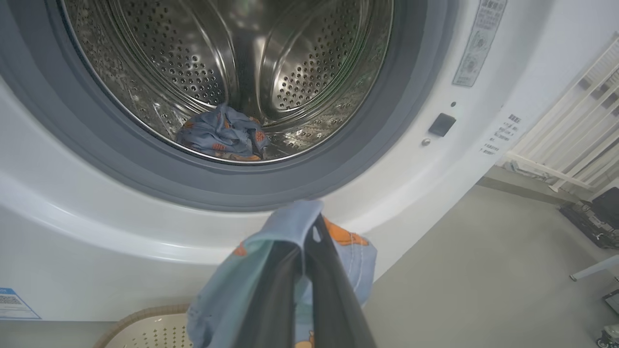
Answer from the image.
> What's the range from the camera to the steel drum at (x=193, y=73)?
About 19.7 in.
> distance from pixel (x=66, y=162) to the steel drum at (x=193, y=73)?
About 14.8 in.
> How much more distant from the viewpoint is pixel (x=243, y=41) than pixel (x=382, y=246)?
About 4.5 in.
